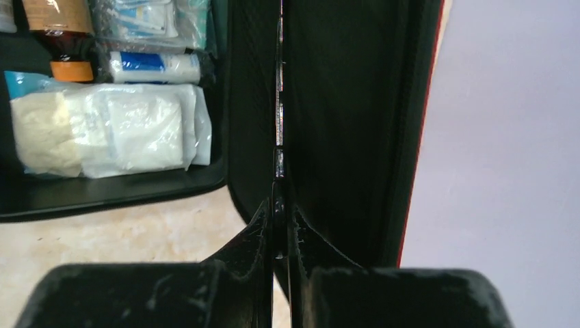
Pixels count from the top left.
Horizontally in the camera view, the space between the brown bottle at (x=58, y=17) and the blue-white roll lies on which side of the brown bottle at (x=58, y=17), right or left?

right

Name the side of the blue-white roll where the brown bottle at (x=58, y=17) is, left or right.

left

